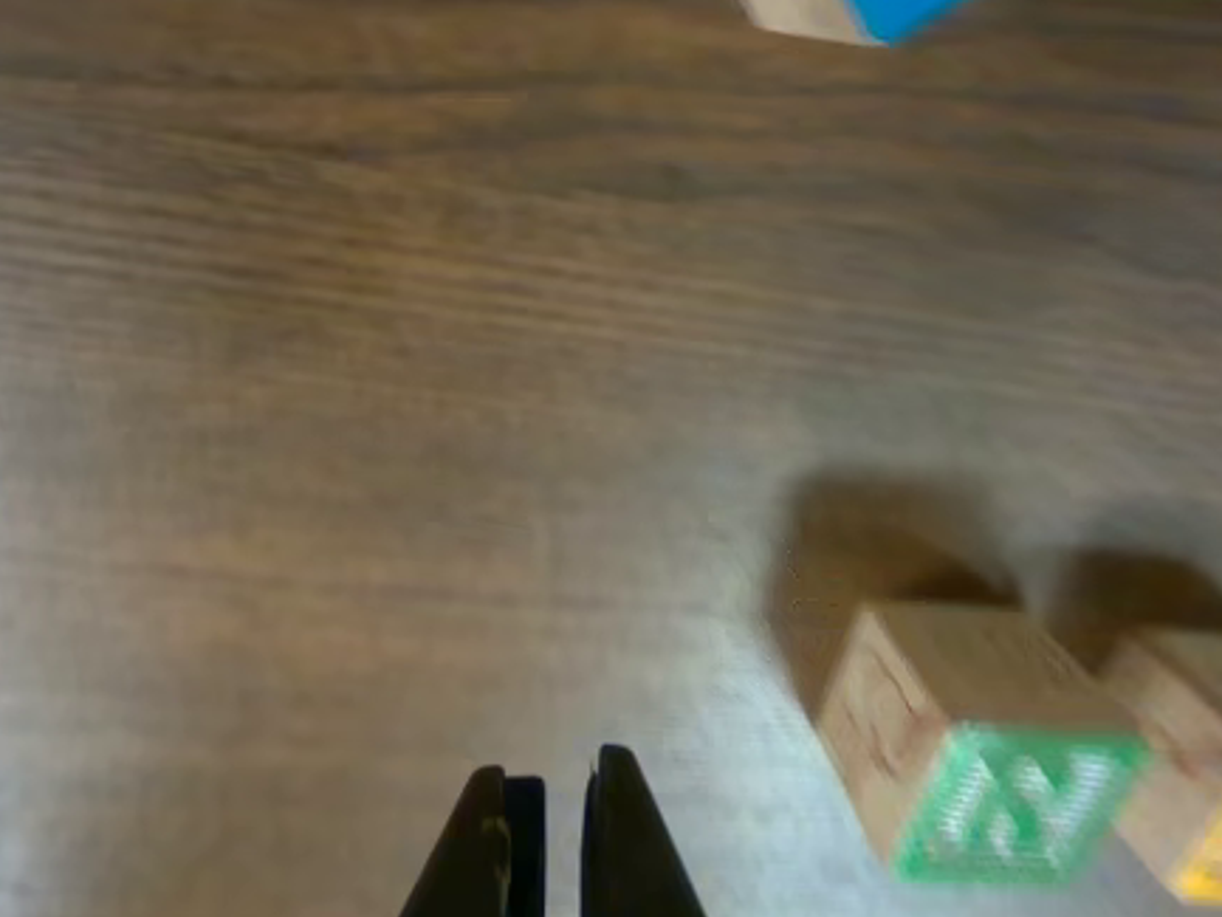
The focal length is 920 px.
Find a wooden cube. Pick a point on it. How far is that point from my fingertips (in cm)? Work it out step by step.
Where the fingertips would meet: pixel (522, 814), depth ≈ 9.5 cm
Wooden cube: pixel (983, 743), depth ≈ 12.7 cm
Ahead = object depth - fingertip depth = 12.7 - 9.5 = 3.2 cm
Right of the fingertips ≈ 6.4 cm
Down from the fingertips ≈ 0.2 cm
Straight-line distance = √(ahead² + right² + down²) = √(3.2² + 6.4² + 0.2²) = 7.2 cm
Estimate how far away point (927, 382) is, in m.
0.130
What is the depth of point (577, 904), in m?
0.180
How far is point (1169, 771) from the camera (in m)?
0.144
